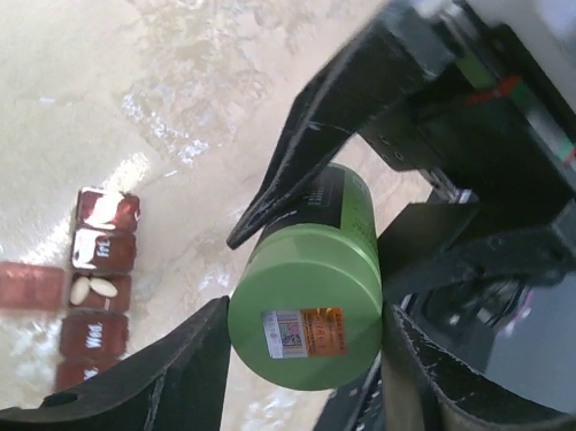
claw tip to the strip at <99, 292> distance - 21.8 centimetres
